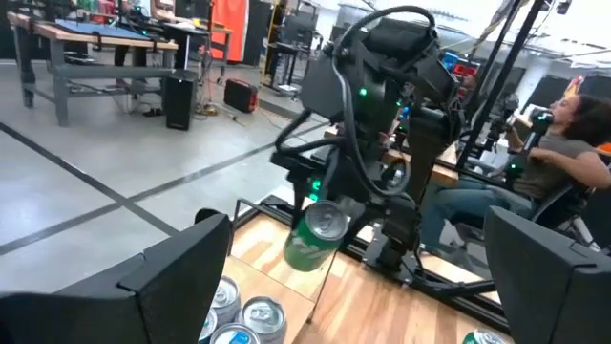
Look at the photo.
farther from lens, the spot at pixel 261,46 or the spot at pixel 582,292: the spot at pixel 261,46
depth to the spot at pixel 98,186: 2.201 meters
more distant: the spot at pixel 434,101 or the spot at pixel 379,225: the spot at pixel 379,225
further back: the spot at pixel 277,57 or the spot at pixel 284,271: the spot at pixel 277,57
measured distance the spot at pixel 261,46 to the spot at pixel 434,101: 5.695 meters
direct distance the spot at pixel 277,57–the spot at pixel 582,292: 5.881 meters
